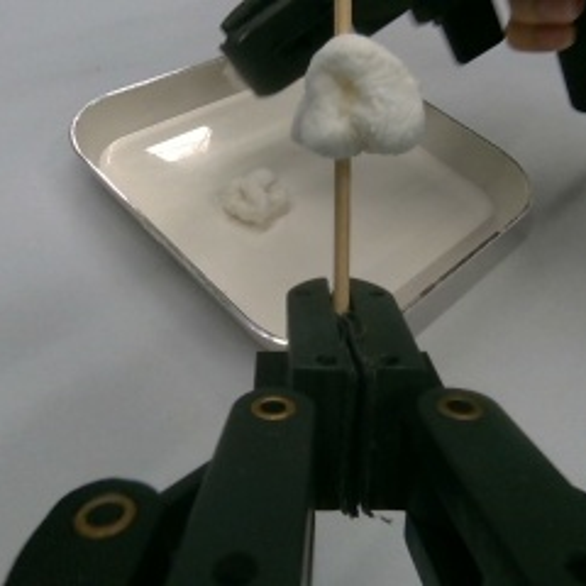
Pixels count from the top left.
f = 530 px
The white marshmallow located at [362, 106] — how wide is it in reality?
21 millimeters.

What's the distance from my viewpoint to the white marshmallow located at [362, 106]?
88 millimeters.

